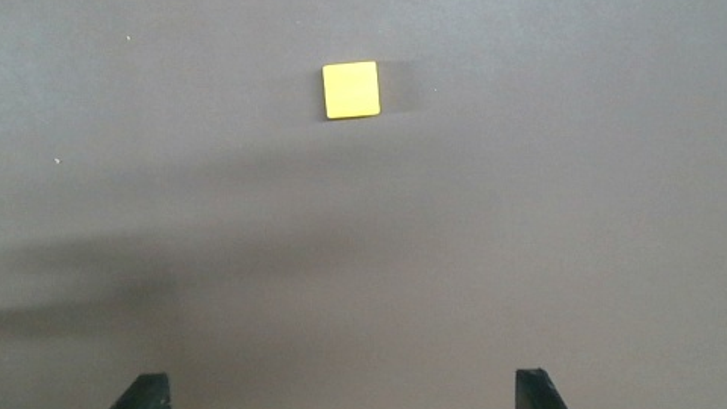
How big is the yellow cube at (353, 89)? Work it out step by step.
True size ≈ 5.0 cm
Edge pixels: (324, 92), (377, 87)
Size in pixels = √((377 - 324)² + (92 - 87)²) = 53 px
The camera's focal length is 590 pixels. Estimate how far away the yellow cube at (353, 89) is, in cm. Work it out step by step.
Depth = focal length × true size / size in pixels = 590 × 5.0 / 53 = 55.7 cm
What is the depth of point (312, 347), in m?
0.65
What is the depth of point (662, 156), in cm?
60.4
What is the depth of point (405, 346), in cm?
64.3
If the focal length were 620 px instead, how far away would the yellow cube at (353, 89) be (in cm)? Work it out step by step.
Depth = focal length × true size / size in pixels = 620 × 5.0 / 53 = 58.5 cm
